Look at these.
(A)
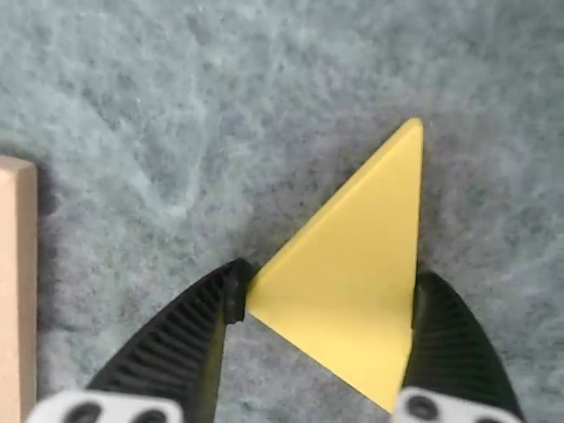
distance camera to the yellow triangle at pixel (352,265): 10 cm.
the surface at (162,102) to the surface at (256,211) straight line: 4 cm.
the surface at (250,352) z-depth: 13 cm.
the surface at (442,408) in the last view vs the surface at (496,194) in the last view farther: The surface at (496,194) in the last view.
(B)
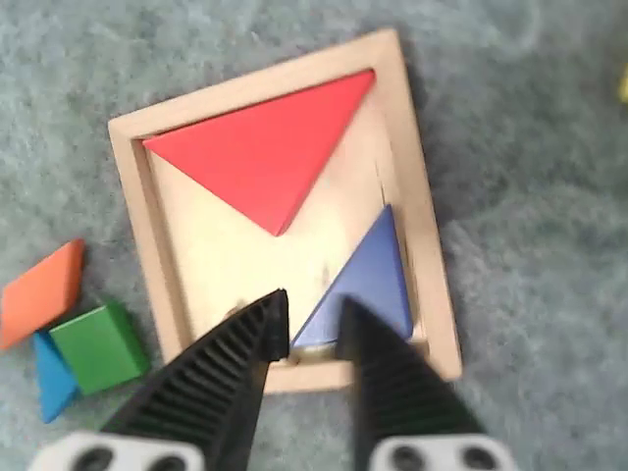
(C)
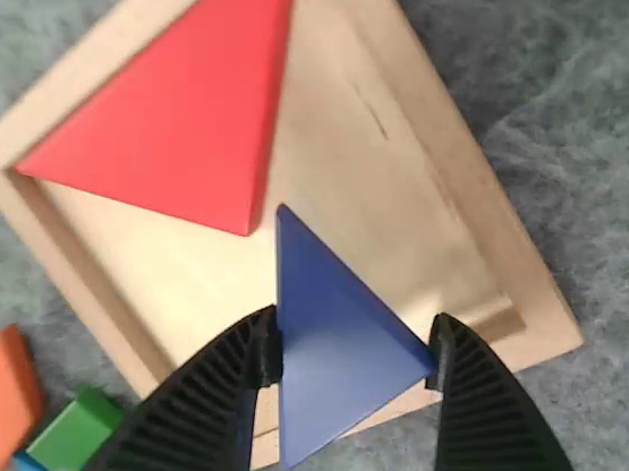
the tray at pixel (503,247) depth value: 12 cm.
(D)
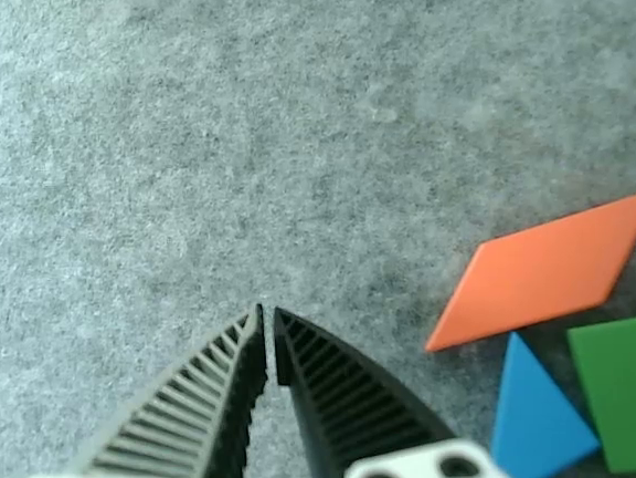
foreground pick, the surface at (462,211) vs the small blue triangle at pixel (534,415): The small blue triangle at pixel (534,415).
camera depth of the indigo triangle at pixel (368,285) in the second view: 17 cm.
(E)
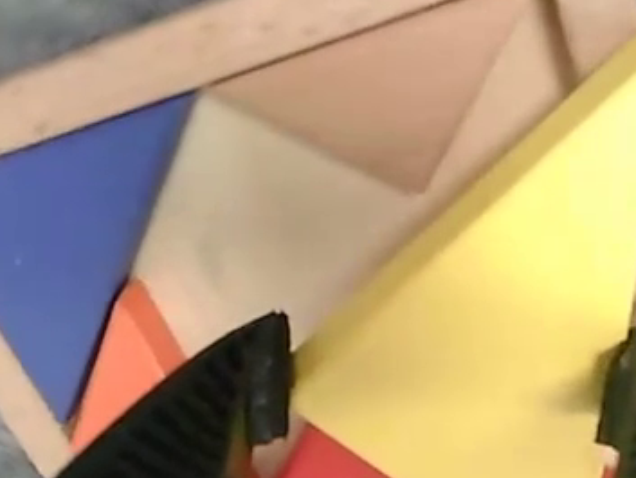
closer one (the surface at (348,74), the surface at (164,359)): The surface at (348,74).
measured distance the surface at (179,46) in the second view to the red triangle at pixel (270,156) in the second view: 6 cm.
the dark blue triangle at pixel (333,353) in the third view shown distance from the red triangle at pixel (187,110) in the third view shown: 7 cm.
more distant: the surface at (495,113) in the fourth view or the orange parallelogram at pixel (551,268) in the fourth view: The surface at (495,113) in the fourth view.
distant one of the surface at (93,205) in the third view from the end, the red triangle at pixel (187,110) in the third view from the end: The surface at (93,205) in the third view from the end.
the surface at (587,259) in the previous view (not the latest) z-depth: 13 cm.
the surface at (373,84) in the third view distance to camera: 12 cm.
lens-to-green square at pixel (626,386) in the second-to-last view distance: 12 cm.
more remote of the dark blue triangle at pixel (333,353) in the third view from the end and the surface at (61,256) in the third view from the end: The surface at (61,256) in the third view from the end.
